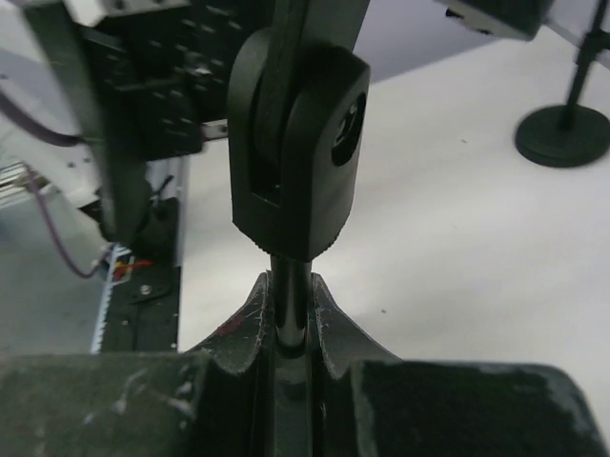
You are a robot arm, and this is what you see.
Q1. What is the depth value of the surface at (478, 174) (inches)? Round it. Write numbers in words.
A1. Twenty inches

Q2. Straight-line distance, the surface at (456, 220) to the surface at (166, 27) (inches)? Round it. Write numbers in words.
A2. Sixteen inches

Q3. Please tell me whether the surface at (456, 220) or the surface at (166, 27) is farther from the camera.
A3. The surface at (456, 220)

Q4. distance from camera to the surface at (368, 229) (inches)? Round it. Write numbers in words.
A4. Twenty inches

